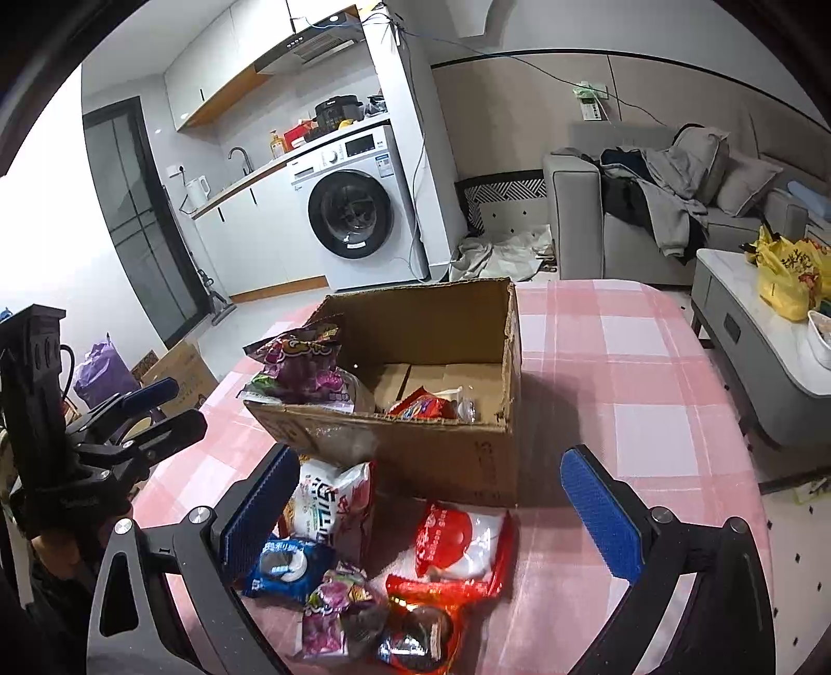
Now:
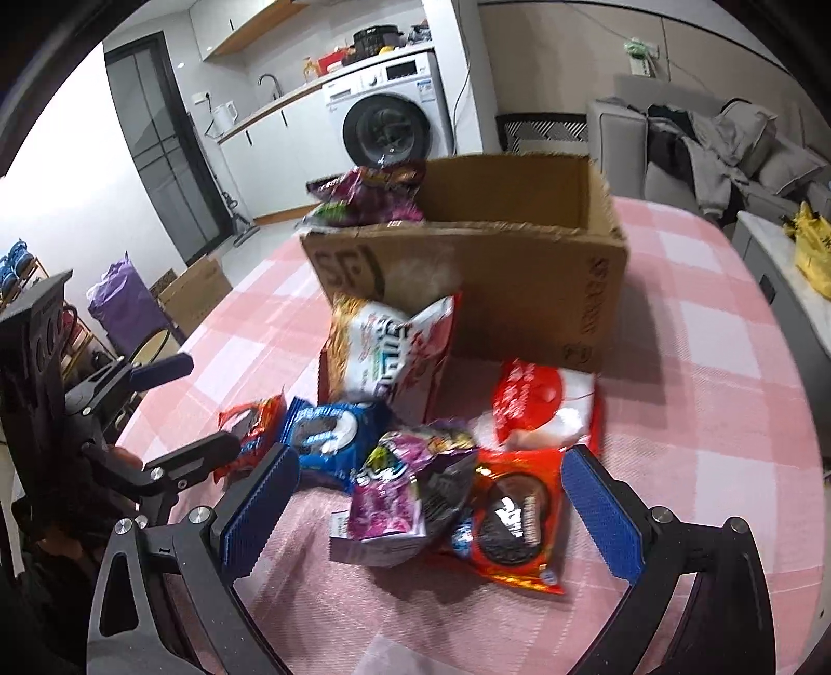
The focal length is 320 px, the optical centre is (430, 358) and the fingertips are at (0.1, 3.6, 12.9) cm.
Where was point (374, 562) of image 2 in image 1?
[322, 664]
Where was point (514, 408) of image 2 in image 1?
[427, 551]
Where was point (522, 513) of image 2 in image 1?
[429, 636]
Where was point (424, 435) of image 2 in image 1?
[348, 582]
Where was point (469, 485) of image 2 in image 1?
[384, 617]
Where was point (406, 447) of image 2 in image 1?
[331, 595]
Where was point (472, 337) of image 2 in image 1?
[397, 485]
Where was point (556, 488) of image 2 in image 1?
[456, 619]
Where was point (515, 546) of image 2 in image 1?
[423, 660]
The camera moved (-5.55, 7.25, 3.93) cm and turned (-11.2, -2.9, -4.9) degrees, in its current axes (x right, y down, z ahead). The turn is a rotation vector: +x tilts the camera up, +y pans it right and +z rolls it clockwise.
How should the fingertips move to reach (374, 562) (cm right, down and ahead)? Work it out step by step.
Same point in image 1: (322, 664)
Lens distortion: too large to triangulate
Depth ≈ 13.5 cm
Right of the camera ≈ -2.8 cm
Down from the camera ≈ 10.2 cm
From the fingertips = (right, down, depth) − fingertips = (-2.8, 10.2, 13.5) − (0.1, 3.6, 12.9) = (-2.9, 6.6, 0.6) cm
Would the fingertips close on that exact spot? no
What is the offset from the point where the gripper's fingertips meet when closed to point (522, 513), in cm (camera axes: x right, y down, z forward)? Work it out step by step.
Same point in image 1: (429, 636)
Lens distortion: too large to triangulate
Depth ≈ 14.7 cm
Right of the camera ≈ 4.8 cm
Down from the camera ≈ 8.0 cm
From the fingertips = (right, down, depth) − fingertips = (4.8, 8.0, 14.7) − (0.1, 3.6, 12.9) = (4.7, 4.4, 1.8) cm
Would the fingertips close on that exact spot? no
